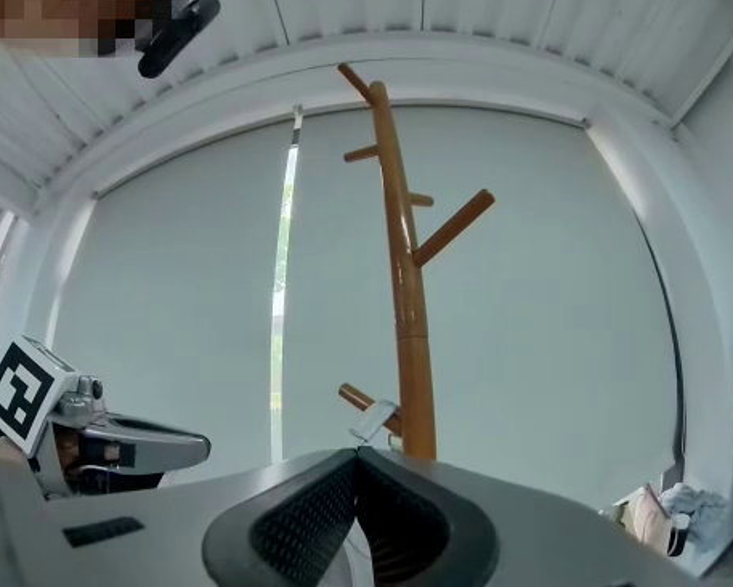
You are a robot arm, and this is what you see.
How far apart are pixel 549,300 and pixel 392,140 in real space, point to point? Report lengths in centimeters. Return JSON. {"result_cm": 76.9}
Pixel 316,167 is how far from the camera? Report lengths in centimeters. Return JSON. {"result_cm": 99.3}
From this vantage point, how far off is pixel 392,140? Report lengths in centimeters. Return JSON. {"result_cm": 34.3}
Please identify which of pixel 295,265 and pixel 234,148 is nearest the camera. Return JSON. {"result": "pixel 295,265"}
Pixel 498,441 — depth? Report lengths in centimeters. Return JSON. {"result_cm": 59.9}
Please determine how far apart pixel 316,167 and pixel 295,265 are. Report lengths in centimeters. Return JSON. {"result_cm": 47.7}
